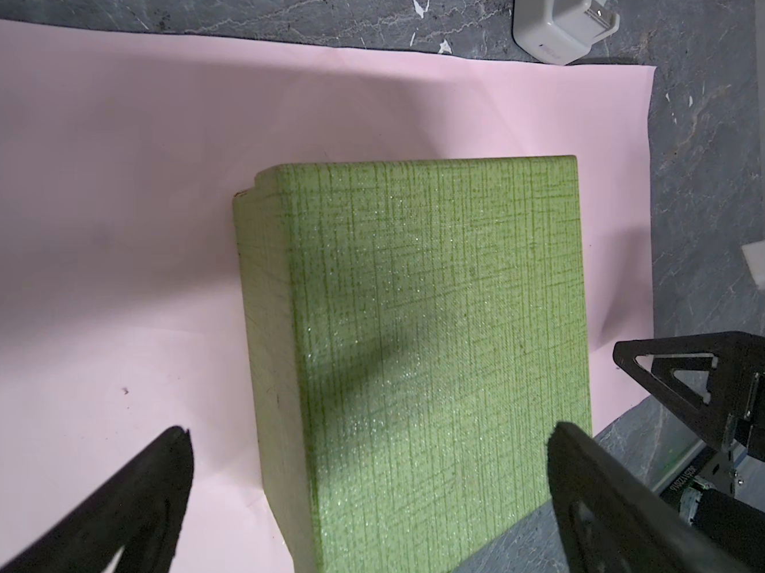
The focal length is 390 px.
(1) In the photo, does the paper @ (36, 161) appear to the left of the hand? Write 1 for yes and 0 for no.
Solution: 1
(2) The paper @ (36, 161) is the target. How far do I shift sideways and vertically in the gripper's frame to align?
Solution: Left: 11.4 centimetres, up: 4.8 centimetres
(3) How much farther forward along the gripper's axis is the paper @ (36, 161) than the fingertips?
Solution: About 7.0 centimetres
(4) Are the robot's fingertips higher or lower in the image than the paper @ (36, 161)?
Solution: Lower
